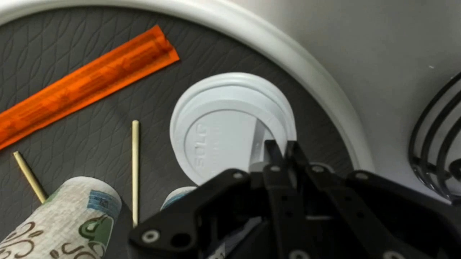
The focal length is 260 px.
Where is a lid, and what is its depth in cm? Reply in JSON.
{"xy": [232, 112], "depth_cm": 15.6}
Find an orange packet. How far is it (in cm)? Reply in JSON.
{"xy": [146, 54], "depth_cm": 19.2}
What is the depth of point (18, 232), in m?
0.201
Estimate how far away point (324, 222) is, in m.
0.094
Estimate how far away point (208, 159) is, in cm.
17.8
